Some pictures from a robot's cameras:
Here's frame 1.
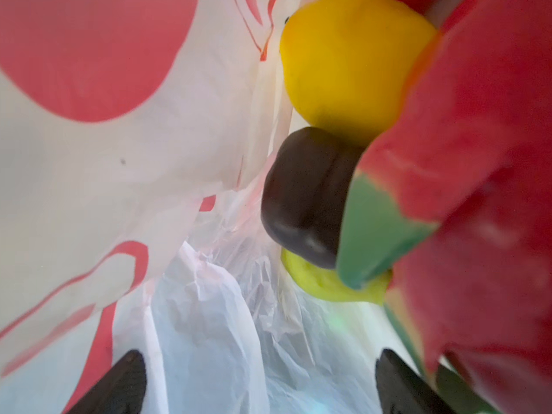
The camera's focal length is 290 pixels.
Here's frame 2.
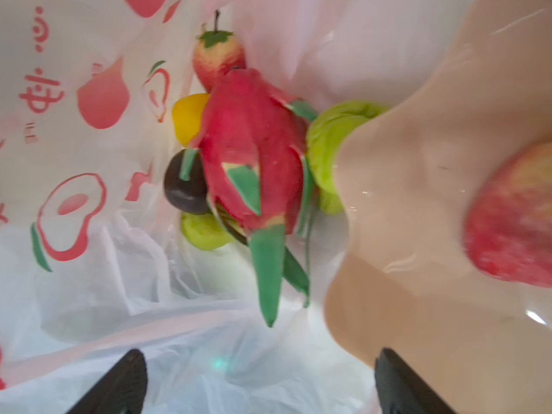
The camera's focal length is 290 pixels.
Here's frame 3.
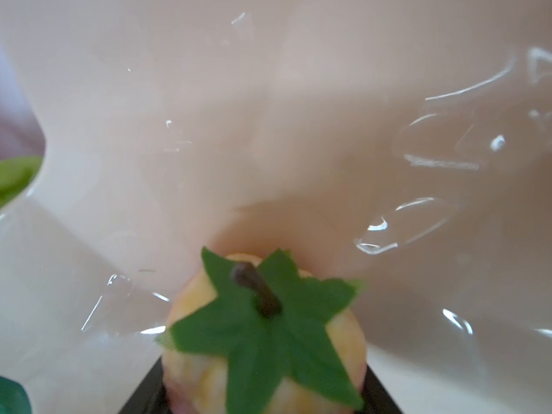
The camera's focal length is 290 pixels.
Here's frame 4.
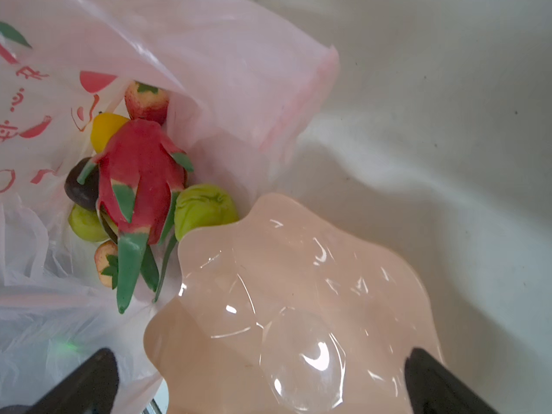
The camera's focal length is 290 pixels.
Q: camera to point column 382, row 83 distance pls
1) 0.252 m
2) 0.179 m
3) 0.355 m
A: 1) 0.252 m
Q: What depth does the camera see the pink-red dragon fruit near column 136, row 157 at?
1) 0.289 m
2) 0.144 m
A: 1) 0.289 m
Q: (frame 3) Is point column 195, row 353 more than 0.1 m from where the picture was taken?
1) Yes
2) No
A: 2) No
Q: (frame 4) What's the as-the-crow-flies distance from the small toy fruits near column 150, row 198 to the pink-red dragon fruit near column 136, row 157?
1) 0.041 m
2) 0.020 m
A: 1) 0.041 m
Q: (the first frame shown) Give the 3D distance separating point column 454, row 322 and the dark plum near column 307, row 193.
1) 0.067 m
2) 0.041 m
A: 1) 0.067 m
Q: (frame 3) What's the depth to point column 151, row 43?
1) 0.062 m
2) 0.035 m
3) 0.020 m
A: 1) 0.062 m
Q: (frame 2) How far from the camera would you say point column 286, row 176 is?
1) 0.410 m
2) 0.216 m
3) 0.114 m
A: 2) 0.216 m
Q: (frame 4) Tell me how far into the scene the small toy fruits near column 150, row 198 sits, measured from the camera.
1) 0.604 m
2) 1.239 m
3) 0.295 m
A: 3) 0.295 m
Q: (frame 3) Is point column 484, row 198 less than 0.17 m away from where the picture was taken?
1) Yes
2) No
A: 1) Yes
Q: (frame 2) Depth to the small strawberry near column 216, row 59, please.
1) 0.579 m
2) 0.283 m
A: 2) 0.283 m
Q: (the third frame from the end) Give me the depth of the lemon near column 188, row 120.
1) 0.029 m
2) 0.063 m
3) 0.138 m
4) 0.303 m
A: 4) 0.303 m
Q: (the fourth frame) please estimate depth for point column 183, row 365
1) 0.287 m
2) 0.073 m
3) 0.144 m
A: 1) 0.287 m
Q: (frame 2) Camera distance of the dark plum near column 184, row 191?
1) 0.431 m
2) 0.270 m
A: 2) 0.270 m
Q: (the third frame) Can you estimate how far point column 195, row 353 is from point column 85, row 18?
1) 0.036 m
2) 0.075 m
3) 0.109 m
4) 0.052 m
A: 2) 0.075 m
